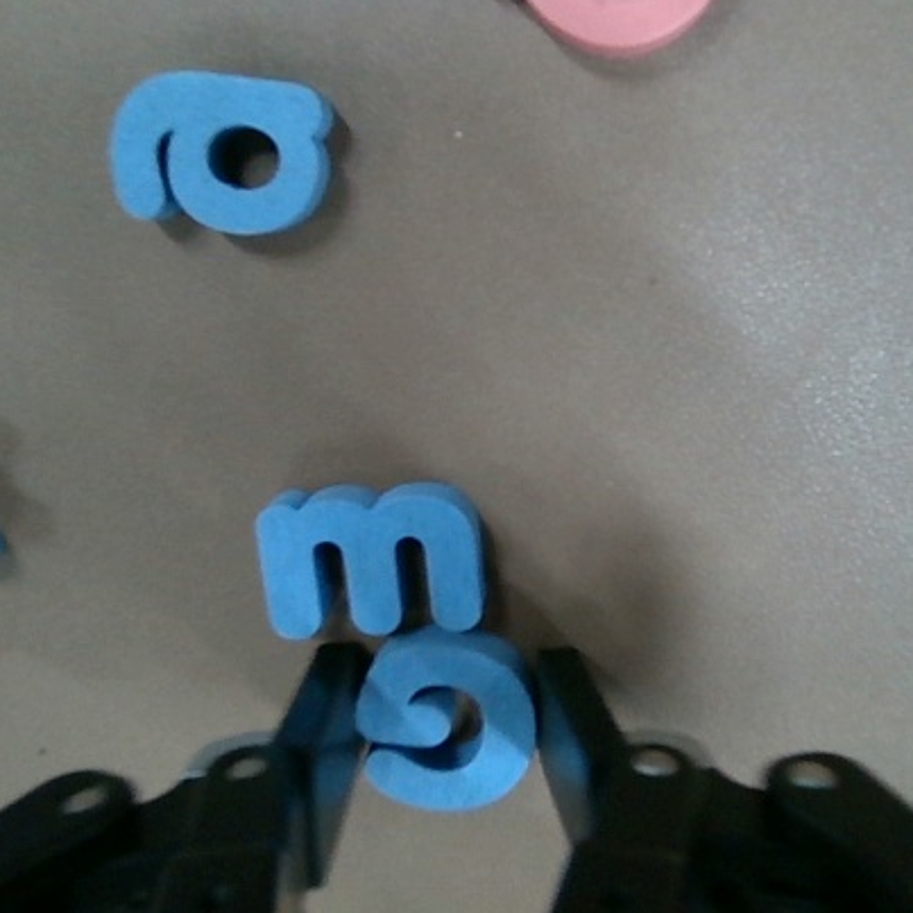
1. Quick check: width of the blue foam letter at pixel (427,771)?
3.0 cm
2. Where along the depth axis is the blue foam letter at pixel (427,771), counting from the camera?
14.8 cm
